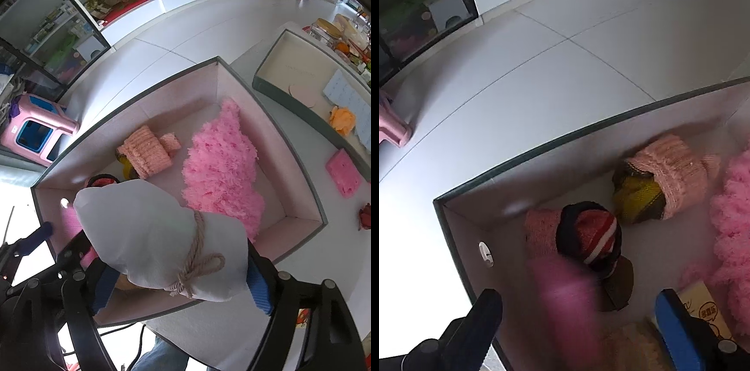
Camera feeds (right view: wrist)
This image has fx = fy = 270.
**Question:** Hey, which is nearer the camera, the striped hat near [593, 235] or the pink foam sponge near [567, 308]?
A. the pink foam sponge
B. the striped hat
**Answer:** A

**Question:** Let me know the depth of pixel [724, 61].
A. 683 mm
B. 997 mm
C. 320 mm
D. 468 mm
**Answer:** B

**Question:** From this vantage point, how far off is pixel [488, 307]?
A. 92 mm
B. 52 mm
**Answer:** A

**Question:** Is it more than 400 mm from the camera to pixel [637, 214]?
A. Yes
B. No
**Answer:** B

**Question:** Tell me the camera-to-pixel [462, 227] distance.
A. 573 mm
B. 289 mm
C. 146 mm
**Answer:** C

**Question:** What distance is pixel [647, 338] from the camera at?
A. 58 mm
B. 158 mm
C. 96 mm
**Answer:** B

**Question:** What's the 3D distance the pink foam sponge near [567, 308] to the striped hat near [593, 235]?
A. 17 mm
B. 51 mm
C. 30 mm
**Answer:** B

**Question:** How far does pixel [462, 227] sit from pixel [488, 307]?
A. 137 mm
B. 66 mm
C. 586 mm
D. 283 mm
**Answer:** B

